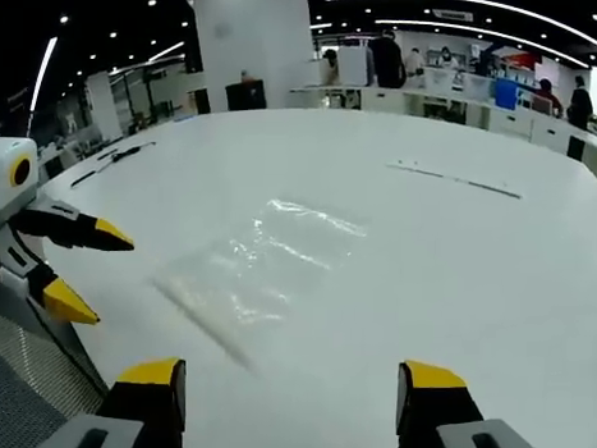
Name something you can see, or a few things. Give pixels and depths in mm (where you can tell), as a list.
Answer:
- bag (257, 264): 313 mm
- counter (545, 289)

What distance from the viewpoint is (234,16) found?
222.0cm

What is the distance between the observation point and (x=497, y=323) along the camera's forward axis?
199 mm

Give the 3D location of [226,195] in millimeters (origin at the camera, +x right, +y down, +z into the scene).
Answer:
(-132, -54, 486)

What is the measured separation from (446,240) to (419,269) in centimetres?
7.6

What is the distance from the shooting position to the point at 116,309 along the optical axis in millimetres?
259

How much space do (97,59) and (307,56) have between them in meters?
4.451

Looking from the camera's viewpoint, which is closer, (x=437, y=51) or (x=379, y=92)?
(x=379, y=92)

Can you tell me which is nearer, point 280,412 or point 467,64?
point 280,412

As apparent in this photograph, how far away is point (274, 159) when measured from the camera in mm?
630

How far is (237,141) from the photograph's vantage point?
2.712ft

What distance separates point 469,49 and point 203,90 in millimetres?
5869

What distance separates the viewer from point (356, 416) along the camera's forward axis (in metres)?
0.156

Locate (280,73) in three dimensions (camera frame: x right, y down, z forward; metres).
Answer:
(-0.179, -1.597, 2.543)

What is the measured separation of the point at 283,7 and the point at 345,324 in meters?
3.291

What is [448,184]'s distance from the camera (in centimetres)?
44.7

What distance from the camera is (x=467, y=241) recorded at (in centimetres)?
30.8

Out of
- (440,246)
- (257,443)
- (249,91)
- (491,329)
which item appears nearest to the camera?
(257,443)
